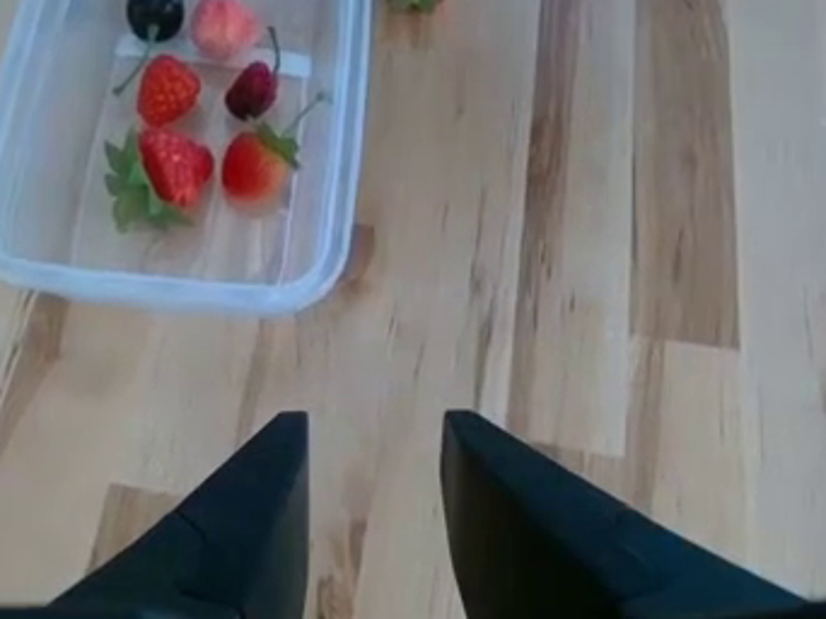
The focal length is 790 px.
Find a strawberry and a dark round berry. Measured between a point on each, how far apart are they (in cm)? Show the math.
Strawberry: pixel (225, 25), depth: about 31.6 cm
Dark round berry: pixel (155, 3), depth: about 31.8 cm
Offset across the image: about 3.0 cm
Depth offset = 31.8 - 31.6 = 0.2 cm
Total distance = sqrt(offset across the image^2 + depth offset^2) = sqrt(3.0^2 + 0.2^2) = 3.0 cm
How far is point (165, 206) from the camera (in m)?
0.300
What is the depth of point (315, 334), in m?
0.289
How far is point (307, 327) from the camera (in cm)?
29.0
